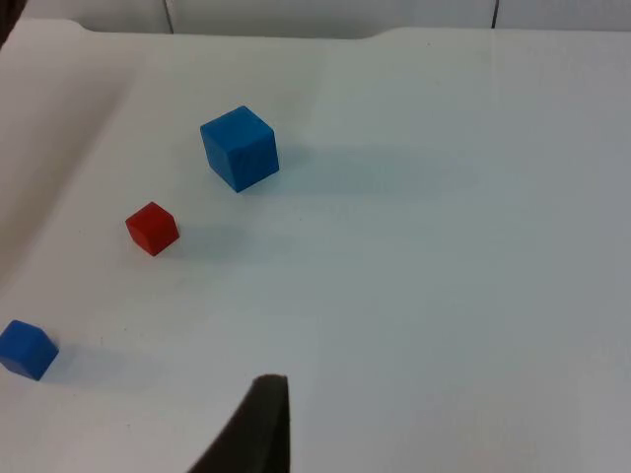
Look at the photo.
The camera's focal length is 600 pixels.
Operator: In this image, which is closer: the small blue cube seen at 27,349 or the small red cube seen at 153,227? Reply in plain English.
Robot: The small blue cube, it seems.
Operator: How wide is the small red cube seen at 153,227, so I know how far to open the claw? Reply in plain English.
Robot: That'd be about 3.8 cm.
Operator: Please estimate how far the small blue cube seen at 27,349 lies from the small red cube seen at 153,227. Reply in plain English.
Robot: ~13.3 cm
